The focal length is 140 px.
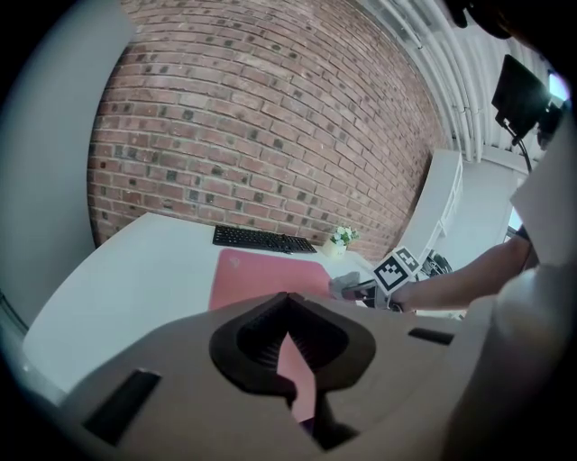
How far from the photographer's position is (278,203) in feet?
1.983

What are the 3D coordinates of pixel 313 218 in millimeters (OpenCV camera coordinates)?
(138, -53, 705)

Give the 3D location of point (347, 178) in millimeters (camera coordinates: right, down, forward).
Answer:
(326, -269, 673)

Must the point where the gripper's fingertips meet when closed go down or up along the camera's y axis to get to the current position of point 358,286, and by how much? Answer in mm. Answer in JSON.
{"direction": "down", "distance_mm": 89}

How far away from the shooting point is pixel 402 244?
3.423 ft

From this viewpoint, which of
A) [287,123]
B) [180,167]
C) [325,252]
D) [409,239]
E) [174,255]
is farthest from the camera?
[409,239]

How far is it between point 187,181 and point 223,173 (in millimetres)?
145

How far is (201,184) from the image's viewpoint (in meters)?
0.461

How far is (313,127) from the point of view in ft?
1.651

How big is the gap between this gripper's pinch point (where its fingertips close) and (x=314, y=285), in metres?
0.338

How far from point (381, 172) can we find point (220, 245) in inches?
38.89

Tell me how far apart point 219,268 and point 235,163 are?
387 millimetres

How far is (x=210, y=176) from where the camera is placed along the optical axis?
463 mm

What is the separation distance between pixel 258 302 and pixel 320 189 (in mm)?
636

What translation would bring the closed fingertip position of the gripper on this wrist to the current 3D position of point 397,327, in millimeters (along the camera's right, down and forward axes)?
(48, -3, -62)

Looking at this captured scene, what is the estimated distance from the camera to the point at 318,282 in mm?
435

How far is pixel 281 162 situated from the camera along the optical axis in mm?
532

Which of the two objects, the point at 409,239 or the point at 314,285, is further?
the point at 409,239

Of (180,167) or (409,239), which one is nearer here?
(180,167)

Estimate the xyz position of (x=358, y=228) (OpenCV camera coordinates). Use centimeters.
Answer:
(48.8, -0.1, 86.7)

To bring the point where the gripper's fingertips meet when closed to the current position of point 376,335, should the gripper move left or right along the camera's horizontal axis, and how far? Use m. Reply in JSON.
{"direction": "right", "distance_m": 0.034}

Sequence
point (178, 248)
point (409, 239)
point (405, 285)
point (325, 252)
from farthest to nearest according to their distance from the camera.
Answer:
point (409, 239) → point (325, 252) → point (178, 248) → point (405, 285)

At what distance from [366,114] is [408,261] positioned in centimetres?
77.9

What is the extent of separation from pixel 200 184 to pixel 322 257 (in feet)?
2.013

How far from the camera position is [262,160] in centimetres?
50.4

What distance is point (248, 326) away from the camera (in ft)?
0.205

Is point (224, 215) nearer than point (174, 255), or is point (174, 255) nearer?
point (174, 255)
